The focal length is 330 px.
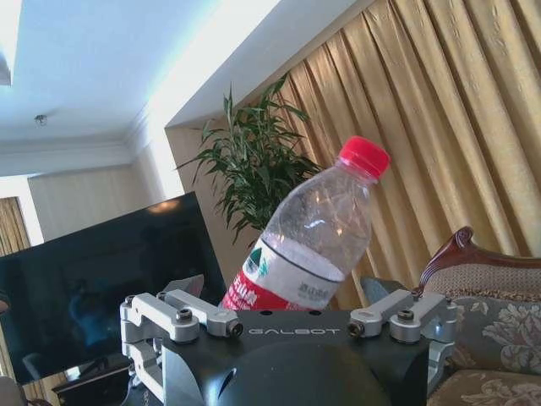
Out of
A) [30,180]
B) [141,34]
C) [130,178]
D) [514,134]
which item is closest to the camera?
[514,134]

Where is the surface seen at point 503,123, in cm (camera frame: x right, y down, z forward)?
(126.3, -43.9, 174.9)

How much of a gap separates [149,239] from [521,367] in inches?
80.54

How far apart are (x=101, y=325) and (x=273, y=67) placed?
207.6 centimetres

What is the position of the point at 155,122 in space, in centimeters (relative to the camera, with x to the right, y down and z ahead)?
(-96.0, -71.5, 283.9)

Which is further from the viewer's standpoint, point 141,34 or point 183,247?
point 183,247

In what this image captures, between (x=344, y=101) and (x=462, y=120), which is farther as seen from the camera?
(x=344, y=101)

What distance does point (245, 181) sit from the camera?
2.10 meters

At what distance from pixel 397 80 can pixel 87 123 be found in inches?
97.57

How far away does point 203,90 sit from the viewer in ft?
7.68

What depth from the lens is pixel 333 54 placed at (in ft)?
7.86

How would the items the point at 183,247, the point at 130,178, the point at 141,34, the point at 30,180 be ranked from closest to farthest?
the point at 141,34 < the point at 183,247 < the point at 30,180 < the point at 130,178

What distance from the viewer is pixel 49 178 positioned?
307.3 centimetres

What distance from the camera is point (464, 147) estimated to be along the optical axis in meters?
1.91

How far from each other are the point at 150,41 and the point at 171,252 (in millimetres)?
1377

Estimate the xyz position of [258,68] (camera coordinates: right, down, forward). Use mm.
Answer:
(-59, -960, 2309)

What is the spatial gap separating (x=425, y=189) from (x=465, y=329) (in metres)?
1.07

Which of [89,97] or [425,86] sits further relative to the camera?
[89,97]

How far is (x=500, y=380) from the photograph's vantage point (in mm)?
1146

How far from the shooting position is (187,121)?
2801 millimetres

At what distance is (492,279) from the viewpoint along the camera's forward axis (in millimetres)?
1389

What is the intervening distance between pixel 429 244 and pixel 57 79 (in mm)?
2666

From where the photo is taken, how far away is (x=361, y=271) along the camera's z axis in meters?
2.45
